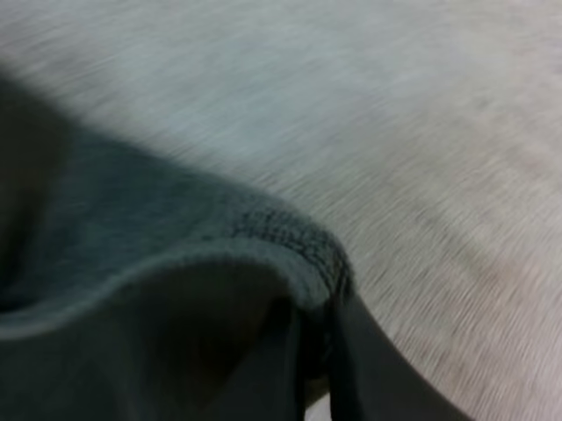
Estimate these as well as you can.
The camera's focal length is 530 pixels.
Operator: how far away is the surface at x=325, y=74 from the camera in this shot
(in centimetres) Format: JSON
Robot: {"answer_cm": 29.8}
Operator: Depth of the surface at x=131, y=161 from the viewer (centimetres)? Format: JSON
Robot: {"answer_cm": 29.5}
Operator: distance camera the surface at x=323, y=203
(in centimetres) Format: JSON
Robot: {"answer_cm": 28.5}
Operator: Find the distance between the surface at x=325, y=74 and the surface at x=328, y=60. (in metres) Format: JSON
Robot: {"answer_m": 0.009}
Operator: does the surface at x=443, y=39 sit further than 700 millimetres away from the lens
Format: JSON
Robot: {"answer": false}
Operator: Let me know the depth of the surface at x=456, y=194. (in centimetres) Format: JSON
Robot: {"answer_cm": 29.3}
